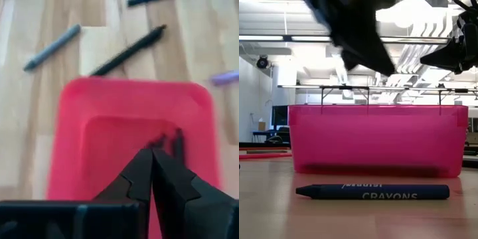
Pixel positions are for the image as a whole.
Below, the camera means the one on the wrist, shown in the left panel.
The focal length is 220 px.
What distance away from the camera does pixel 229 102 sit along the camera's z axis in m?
0.258

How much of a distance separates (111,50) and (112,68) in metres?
0.029

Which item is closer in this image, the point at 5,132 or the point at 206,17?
the point at 5,132

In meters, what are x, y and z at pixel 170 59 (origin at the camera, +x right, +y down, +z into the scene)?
(0.067, -0.079, 0.281)

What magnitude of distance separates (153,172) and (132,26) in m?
0.263

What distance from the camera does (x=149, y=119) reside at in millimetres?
248

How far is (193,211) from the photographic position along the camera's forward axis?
5.2 centimetres

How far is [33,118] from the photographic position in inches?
9.88

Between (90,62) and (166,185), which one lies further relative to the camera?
(90,62)

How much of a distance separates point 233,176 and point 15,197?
0.229 meters

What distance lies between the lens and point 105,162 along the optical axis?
0.759ft

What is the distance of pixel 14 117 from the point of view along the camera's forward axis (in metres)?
0.251

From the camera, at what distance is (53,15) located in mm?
306

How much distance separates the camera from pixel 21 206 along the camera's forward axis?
3.4 cm

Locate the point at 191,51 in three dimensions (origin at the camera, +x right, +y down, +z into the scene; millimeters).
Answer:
(97, -92, 286)

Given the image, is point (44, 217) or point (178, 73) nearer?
point (44, 217)

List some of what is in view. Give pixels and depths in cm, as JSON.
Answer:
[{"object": "red rectangular plastic tub", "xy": [133, 106], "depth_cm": 23.4}]

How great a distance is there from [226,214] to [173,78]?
248 millimetres
